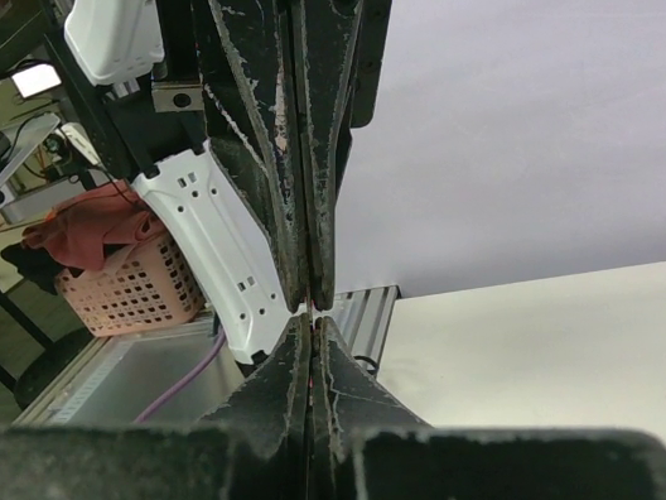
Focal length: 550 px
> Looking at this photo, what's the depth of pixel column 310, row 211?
Measured from the camera, pixel column 310, row 211 is 14.4 centimeters away.
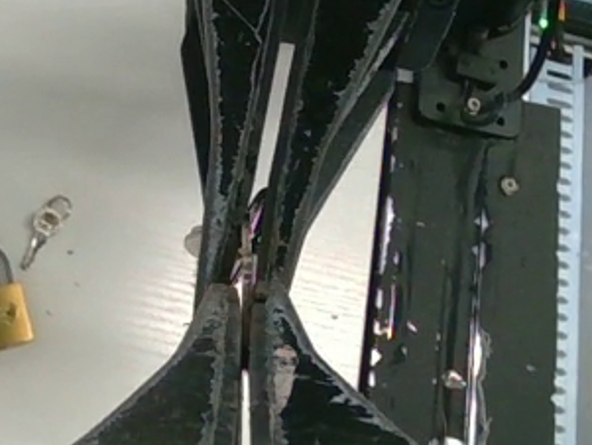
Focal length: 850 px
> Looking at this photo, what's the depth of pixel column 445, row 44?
Measured from the camera, pixel column 445, row 44 is 54.1 centimeters away.
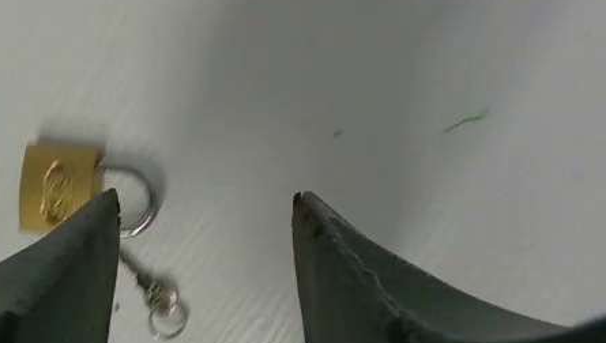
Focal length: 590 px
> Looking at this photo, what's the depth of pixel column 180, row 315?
Measured from the camera, pixel column 180, row 315 is 24.1 centimeters away.
